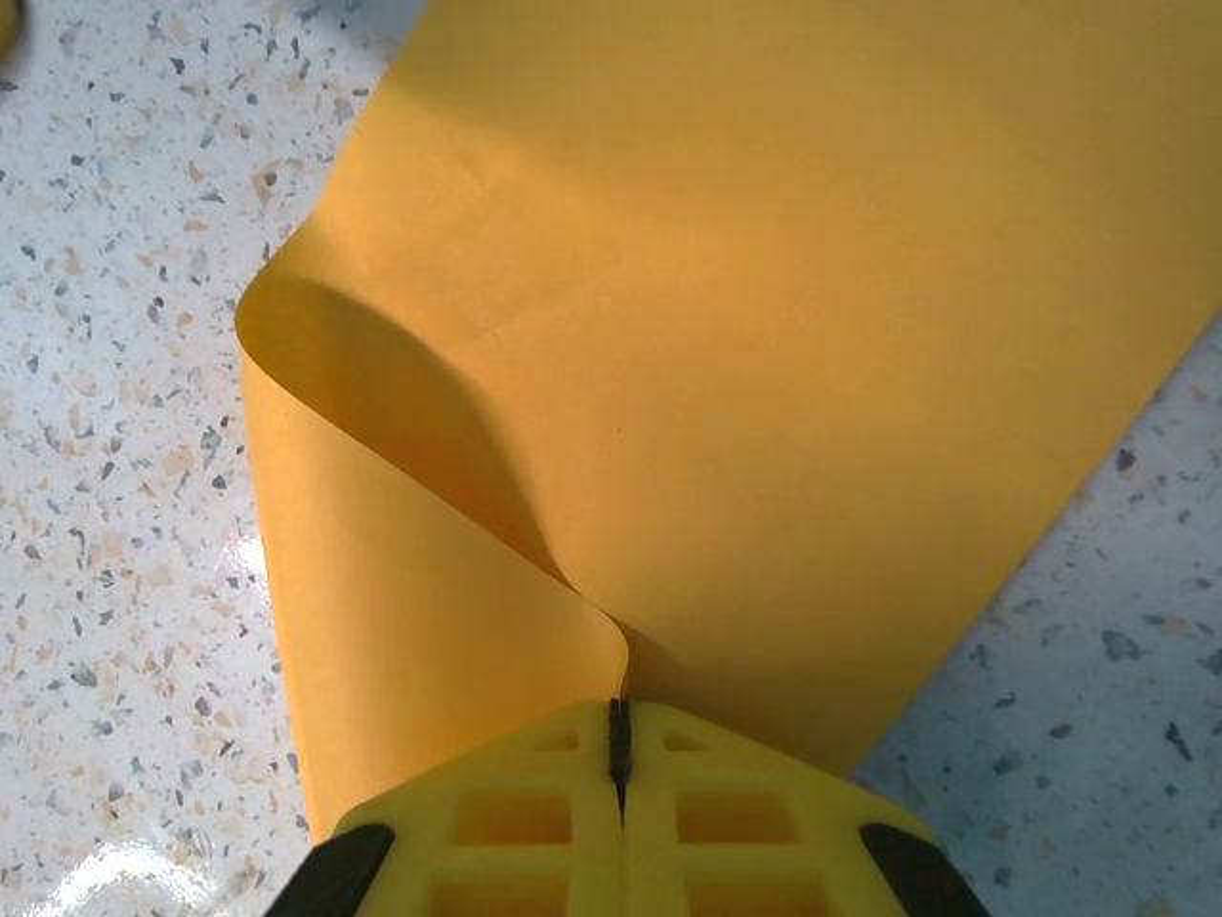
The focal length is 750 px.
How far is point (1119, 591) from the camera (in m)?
0.08
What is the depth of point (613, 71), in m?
0.09
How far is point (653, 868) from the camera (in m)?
0.06
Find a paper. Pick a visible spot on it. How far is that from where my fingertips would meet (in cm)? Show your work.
Where the fingertips would meet: at (624, 744), depth ≈ 9.3 cm
Paper: at (718, 329), depth ≈ 9.2 cm
Forward = object depth − fingertip depth = 9.2 − 9.3 = -0.1 cm
Right of the fingertips ≈ 1.2 cm
Down from the fingertips ≈ -5.1 cm
Total distance = √(forward² + right² + down²) = √((-0.1)² + 1.2² + (-5.1)²) = 5.2 cm
